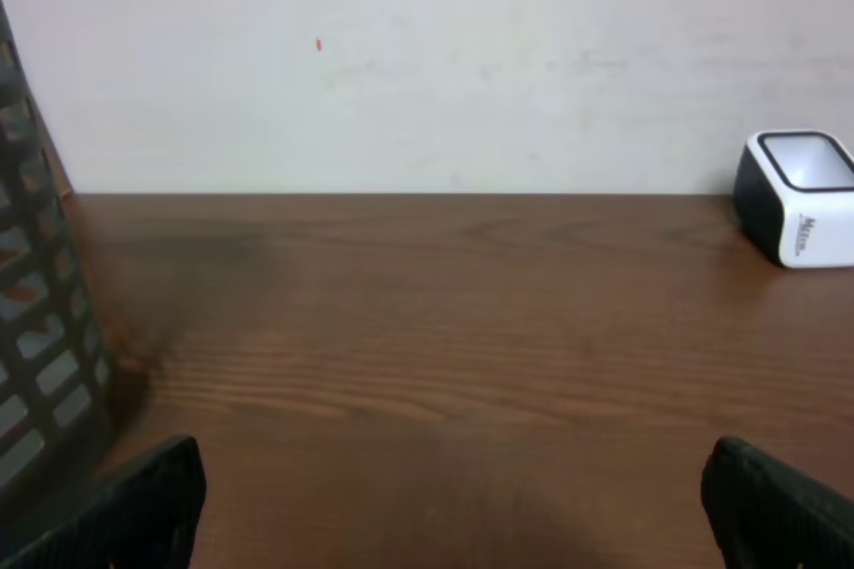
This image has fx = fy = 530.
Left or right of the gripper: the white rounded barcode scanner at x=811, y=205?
right
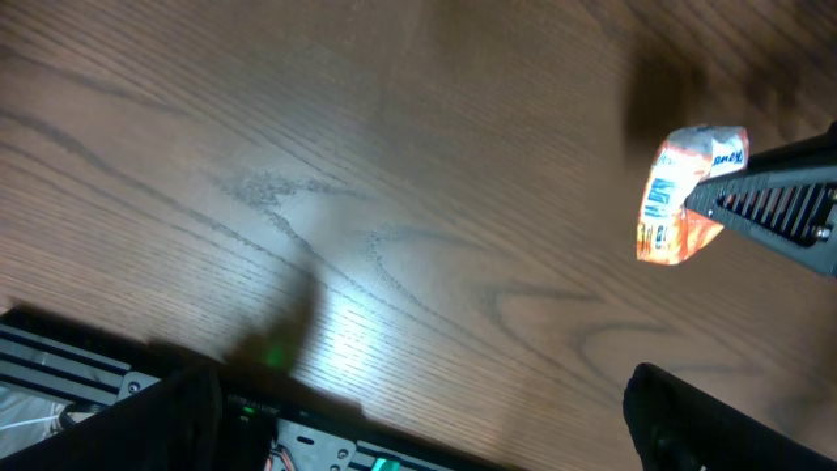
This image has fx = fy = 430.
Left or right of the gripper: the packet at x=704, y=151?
right
